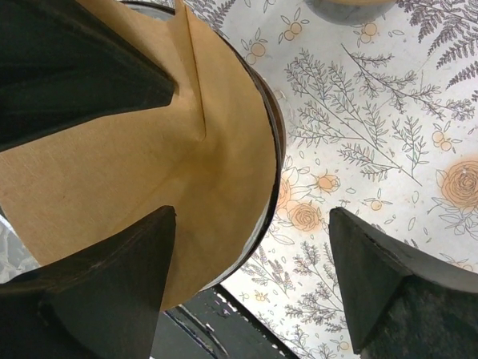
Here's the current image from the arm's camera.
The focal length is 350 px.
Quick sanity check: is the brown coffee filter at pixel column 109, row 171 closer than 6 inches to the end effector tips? yes
